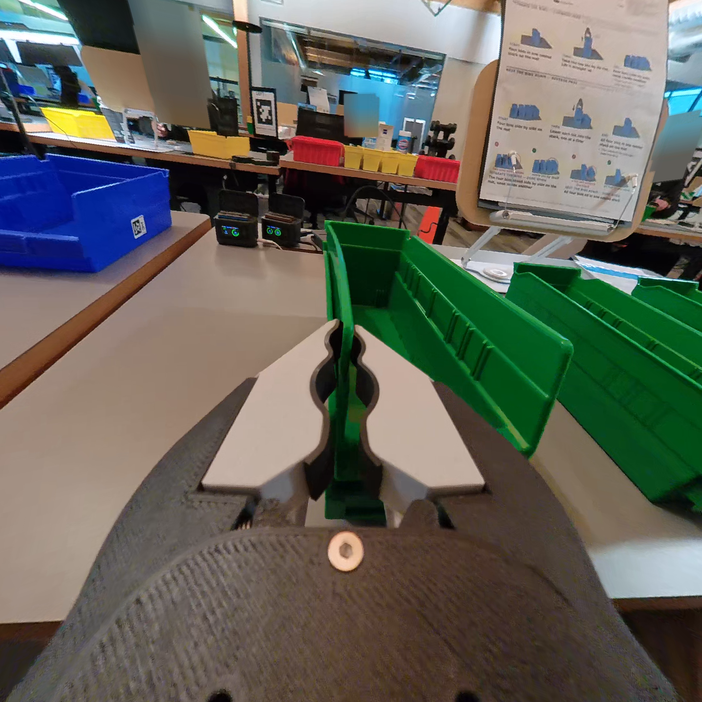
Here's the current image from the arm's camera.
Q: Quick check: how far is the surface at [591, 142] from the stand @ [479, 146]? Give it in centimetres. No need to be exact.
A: 19
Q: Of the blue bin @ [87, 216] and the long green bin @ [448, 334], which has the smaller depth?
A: long green bin
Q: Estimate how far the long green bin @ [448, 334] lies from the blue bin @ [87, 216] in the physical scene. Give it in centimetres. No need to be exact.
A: 47
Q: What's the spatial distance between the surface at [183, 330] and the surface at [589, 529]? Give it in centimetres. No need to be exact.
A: 43
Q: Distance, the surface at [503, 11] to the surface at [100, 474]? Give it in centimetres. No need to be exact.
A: 76
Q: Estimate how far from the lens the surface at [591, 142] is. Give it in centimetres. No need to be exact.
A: 47
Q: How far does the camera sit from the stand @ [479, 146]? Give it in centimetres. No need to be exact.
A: 47
